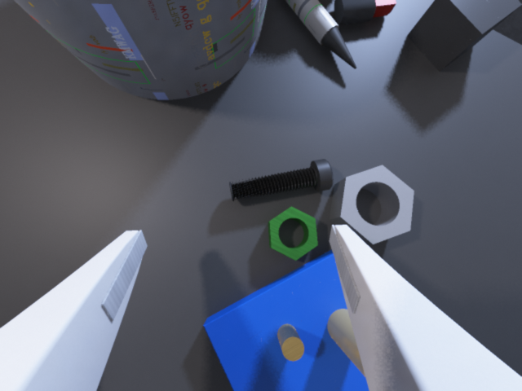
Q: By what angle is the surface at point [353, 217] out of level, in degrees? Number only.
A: 0
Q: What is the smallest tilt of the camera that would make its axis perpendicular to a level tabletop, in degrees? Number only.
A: 10
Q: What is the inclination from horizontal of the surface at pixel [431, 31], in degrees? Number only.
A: 90
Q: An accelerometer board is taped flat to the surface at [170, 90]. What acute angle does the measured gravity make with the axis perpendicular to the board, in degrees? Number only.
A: 84
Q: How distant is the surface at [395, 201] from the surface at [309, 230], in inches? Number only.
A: 2
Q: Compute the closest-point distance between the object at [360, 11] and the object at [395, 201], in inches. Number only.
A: 4
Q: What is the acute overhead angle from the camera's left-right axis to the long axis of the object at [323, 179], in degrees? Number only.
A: 11
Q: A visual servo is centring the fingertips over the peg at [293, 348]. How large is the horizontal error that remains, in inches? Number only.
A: 2
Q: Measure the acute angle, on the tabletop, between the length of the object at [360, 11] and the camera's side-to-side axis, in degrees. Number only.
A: 10
